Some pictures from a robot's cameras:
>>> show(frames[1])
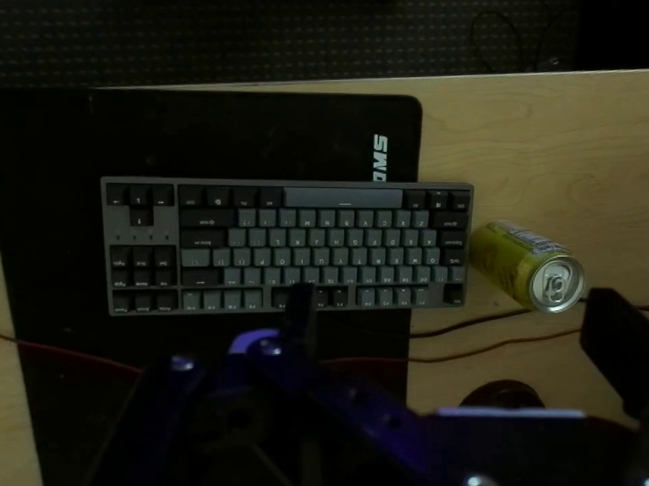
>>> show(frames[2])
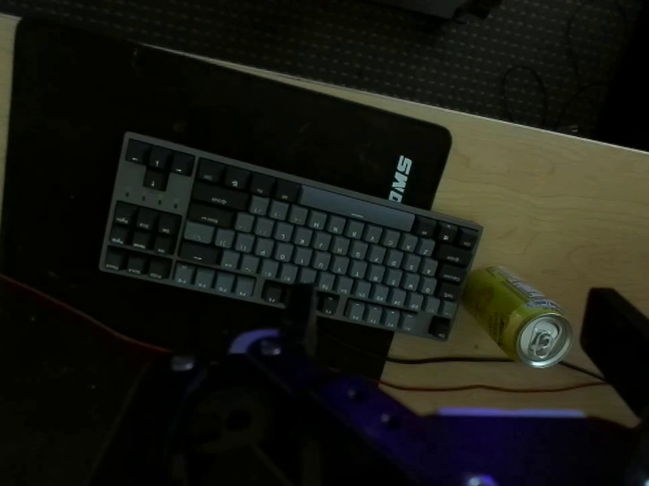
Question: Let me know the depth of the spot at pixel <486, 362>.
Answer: 57.3 cm

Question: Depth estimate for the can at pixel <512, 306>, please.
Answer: 45.2 cm

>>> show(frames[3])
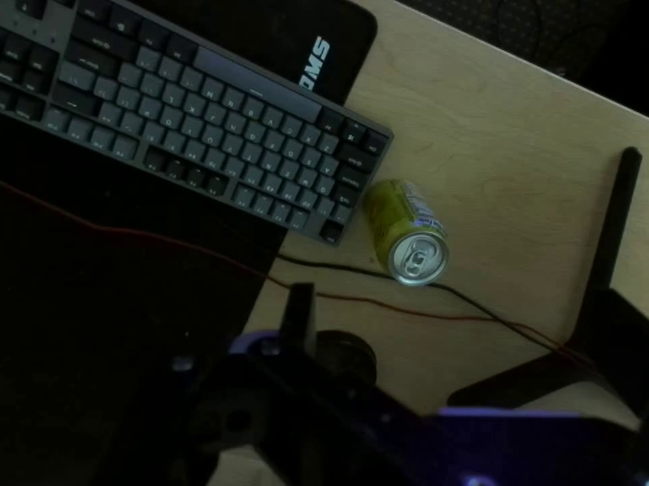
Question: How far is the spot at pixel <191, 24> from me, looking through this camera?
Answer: 45.8 cm

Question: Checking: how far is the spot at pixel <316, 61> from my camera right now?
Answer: 47.6 cm

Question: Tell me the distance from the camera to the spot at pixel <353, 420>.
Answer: 8.5 cm

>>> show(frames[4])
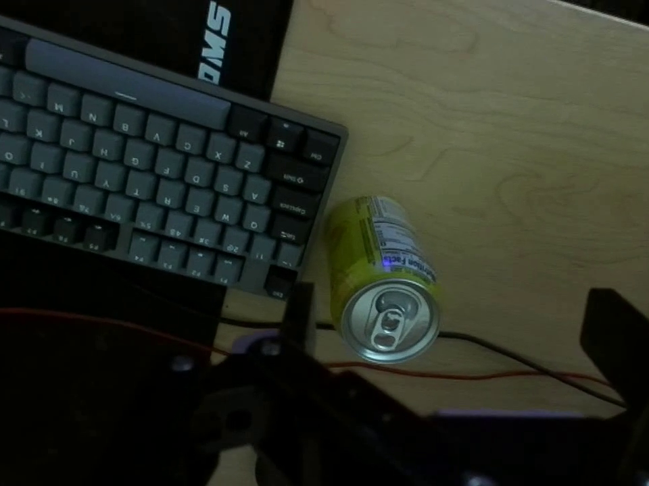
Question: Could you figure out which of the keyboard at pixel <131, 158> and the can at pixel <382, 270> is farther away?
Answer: the keyboard

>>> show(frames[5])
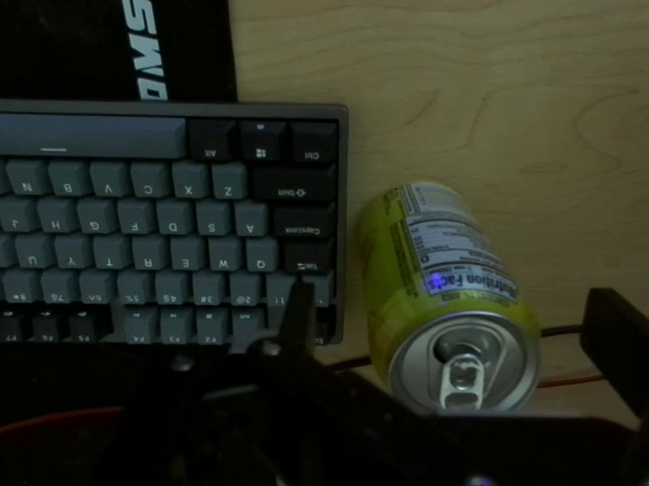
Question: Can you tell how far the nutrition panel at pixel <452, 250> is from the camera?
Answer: 19.9 cm

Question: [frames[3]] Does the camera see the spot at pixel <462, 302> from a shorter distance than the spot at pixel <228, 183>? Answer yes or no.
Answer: no

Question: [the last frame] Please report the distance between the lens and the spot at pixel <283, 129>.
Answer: 24.5 cm

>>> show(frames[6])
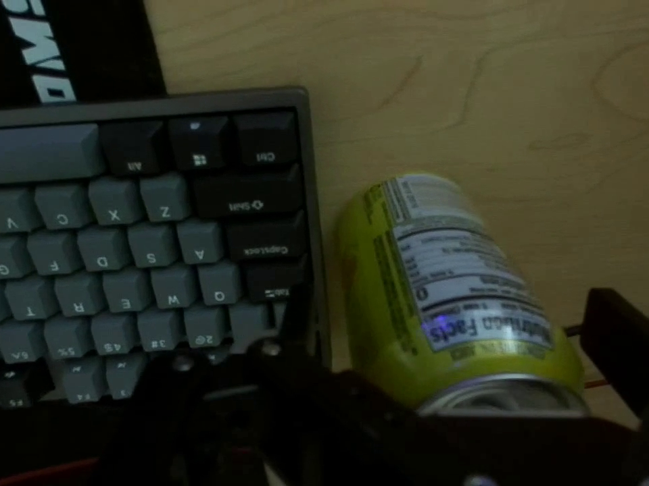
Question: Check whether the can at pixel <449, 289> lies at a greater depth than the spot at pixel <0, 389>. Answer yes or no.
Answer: no

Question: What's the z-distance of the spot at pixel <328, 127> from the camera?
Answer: 21.6 cm

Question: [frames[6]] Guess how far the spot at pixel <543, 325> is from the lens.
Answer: 13.6 cm

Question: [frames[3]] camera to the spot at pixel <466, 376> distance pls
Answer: 64.7 cm

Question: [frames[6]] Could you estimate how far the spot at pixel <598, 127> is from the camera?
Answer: 21.4 cm

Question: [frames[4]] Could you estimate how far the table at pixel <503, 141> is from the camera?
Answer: 35.3 cm

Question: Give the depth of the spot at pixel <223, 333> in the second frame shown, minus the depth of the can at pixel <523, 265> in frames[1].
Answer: 10.2 cm

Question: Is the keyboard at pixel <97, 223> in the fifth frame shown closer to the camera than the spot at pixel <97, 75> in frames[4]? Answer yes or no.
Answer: yes

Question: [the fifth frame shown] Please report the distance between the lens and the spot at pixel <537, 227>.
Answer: 28.4 cm

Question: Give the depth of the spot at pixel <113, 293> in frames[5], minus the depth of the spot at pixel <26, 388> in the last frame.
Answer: 4.4 cm

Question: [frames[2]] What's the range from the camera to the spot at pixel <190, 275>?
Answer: 48.3 cm

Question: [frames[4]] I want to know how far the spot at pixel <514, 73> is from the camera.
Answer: 33.6 cm

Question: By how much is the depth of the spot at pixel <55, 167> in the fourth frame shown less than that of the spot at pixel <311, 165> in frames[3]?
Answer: 15.7 cm

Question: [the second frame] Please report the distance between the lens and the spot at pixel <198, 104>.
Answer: 47.7 cm

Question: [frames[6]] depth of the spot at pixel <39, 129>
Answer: 19.4 cm

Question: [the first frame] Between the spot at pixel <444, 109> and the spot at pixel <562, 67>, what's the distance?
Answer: 105.2 cm

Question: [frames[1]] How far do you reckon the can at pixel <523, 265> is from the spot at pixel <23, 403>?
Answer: 50.9 cm

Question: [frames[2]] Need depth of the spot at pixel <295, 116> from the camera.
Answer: 48.9 cm

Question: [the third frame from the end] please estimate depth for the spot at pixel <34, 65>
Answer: 30.9 cm

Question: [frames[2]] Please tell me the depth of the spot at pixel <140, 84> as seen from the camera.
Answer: 46.8 cm

